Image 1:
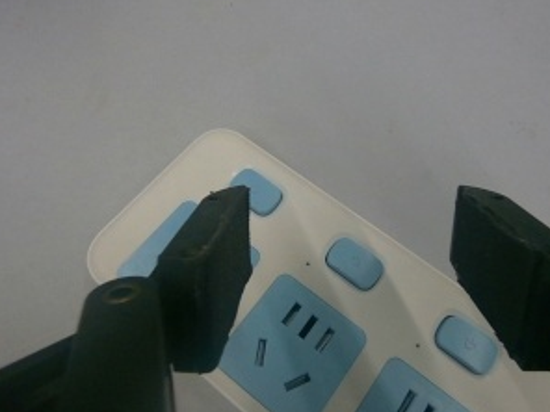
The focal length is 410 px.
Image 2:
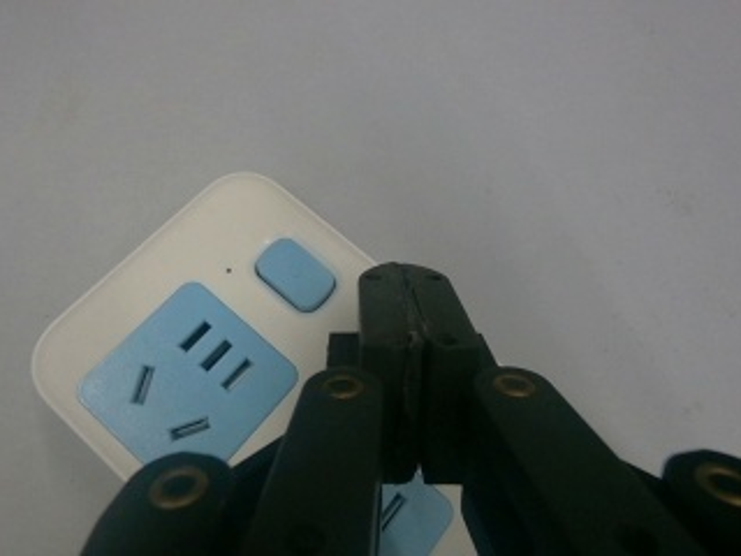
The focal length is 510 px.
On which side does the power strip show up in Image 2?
Left
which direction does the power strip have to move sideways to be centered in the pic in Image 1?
Left
